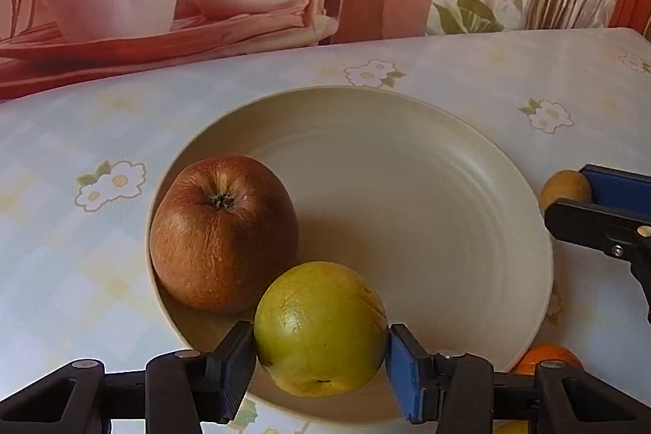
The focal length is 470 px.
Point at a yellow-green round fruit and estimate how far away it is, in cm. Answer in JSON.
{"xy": [321, 334], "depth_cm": 13.0}
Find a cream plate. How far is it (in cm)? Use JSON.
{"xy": [401, 195], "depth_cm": 25.2}
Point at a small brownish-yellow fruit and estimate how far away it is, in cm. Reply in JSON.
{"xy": [569, 184], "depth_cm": 18.4}
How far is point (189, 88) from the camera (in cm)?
31.6
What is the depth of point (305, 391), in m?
0.138
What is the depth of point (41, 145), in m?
0.276
